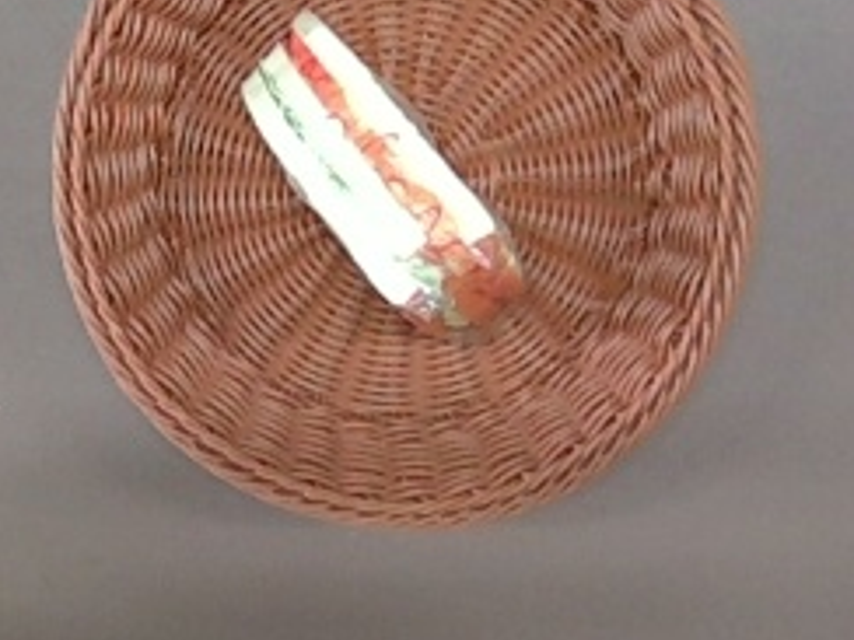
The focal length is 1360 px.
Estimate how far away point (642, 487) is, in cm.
64.2
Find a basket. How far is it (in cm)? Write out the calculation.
Pixel: (586, 78)
Edges: (54, 171), (757, 171)
Apparent span = 757 − 54 = 703 px
Real span ≈ 29.1 cm
Depth = focal length × real span / apparent span = 1360 × 29.1 / 703 = 56.3 cm
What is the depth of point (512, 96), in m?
0.598
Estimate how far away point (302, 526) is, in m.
0.650
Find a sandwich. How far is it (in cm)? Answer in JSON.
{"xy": [379, 183], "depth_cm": 51.5}
